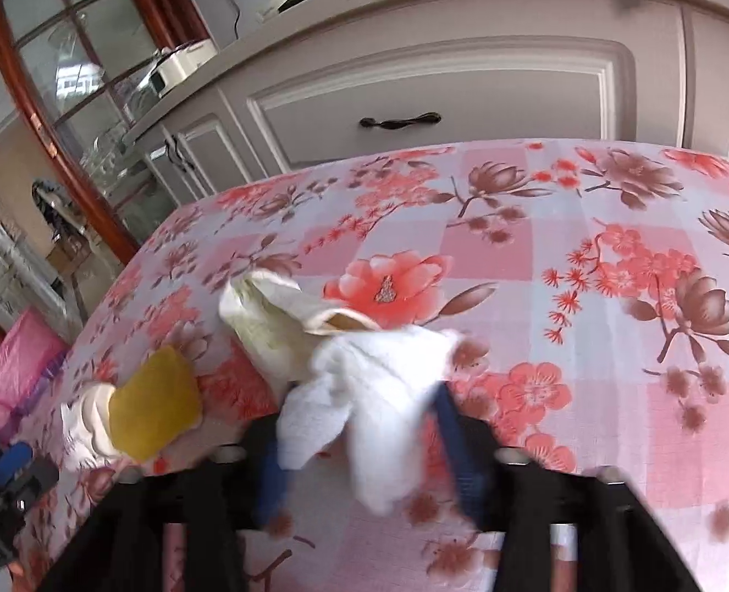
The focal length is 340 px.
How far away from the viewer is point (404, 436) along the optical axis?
9.9 centimetres

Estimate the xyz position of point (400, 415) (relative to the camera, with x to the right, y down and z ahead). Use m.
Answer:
(0.011, 0.037, 0.100)

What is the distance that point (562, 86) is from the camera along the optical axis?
25.8cm

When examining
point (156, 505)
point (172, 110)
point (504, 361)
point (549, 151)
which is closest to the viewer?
point (156, 505)

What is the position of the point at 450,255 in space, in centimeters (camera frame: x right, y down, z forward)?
(5.0, -2.4, 19.4)

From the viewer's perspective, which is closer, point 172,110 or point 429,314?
point 429,314

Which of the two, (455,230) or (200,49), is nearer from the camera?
(455,230)

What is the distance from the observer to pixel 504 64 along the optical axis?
278mm

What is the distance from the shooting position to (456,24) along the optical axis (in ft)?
0.872

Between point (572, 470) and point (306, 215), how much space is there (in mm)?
266

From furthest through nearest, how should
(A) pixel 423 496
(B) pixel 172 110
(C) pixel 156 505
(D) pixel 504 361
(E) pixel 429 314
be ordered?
1. (B) pixel 172 110
2. (E) pixel 429 314
3. (D) pixel 504 361
4. (A) pixel 423 496
5. (C) pixel 156 505

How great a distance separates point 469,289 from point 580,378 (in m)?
0.074

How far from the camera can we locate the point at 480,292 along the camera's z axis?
168 mm

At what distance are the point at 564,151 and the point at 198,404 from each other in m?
0.325

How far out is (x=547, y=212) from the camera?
19.1cm

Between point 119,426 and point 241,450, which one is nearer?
point 241,450

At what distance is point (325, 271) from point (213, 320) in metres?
0.092

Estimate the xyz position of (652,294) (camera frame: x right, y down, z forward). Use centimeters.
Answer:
(14.6, -0.2, 12.6)

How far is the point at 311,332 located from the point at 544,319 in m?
0.106

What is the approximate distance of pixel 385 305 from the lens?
18.4 centimetres

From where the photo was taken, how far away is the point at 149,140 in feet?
2.863

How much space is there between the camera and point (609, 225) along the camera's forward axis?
0.165 metres

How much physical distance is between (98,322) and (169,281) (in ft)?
0.479
